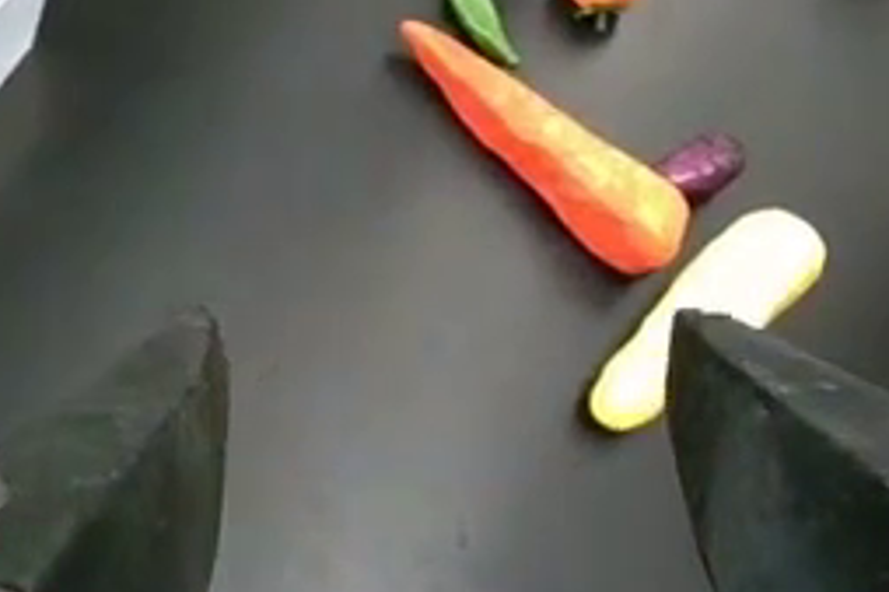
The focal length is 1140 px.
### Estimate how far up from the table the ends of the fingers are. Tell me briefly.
The tool tip's height over the table is 29.2 centimeters.

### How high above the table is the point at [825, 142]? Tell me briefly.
Relative to the table, the height of the point at [825, 142] is 0.0 centimeters.

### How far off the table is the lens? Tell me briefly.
The camera is 39.1 centimeters above the table.

